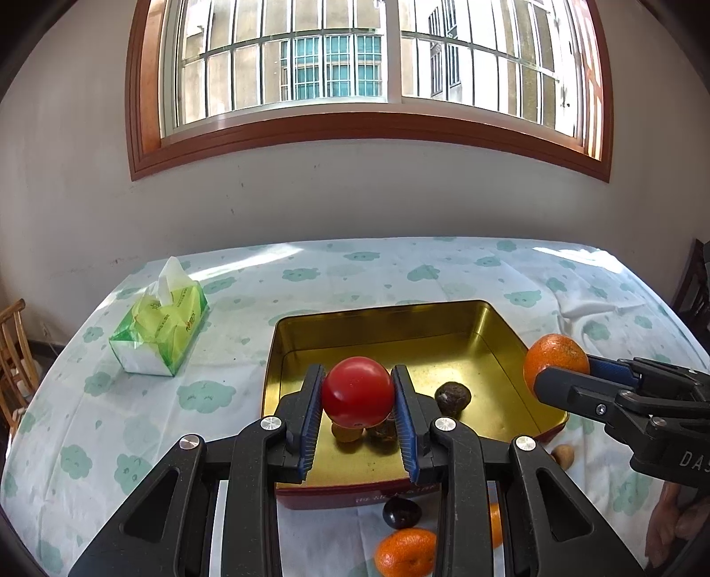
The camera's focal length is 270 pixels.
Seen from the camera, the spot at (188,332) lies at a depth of 0.290 m.
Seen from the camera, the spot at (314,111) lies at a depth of 0.582 m.
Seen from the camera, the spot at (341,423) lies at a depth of 0.103 m.
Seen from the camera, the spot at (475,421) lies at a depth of 0.217 m.
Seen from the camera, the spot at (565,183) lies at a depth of 0.603 m.
